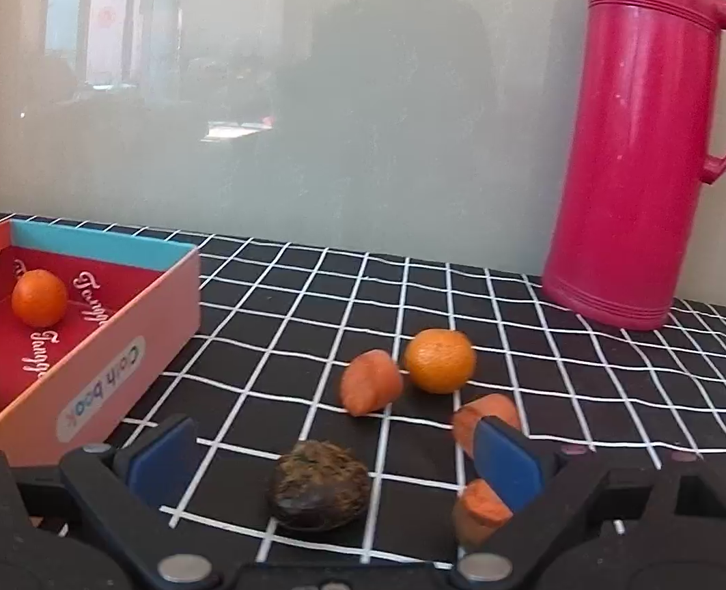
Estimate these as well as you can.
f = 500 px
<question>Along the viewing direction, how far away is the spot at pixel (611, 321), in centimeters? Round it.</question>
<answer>41</answer>
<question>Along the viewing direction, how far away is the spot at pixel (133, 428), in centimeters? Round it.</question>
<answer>23</answer>
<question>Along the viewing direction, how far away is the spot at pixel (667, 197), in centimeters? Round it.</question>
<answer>37</answer>
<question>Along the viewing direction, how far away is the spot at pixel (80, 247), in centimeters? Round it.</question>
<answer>31</answer>
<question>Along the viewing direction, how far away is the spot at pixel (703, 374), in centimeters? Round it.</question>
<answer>34</answer>
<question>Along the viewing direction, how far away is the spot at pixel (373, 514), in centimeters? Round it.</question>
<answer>20</answer>
